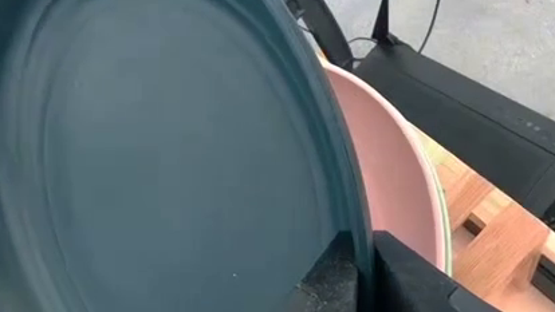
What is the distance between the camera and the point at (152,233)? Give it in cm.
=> 14.9 centimetres
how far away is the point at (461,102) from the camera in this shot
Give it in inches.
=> 27.9 inches
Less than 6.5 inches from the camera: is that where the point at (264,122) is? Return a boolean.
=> true
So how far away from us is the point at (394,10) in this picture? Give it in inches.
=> 59.3 inches
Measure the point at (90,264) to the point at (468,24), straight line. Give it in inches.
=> 57.3 inches
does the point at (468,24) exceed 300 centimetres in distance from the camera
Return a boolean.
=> false
